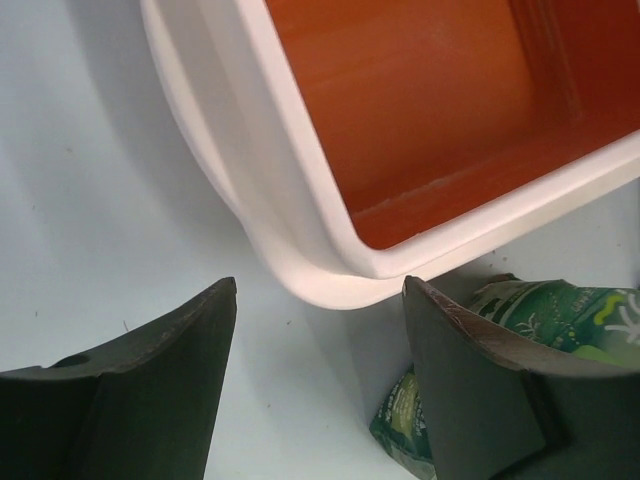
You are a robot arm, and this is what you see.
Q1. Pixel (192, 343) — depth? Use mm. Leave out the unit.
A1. 99

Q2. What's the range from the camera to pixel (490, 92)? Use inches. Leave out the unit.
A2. 14.1

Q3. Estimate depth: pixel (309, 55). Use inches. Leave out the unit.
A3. 12.4

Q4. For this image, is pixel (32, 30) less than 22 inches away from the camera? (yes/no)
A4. yes

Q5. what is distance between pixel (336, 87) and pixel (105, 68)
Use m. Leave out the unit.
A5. 0.179

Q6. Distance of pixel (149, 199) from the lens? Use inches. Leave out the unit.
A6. 11.6

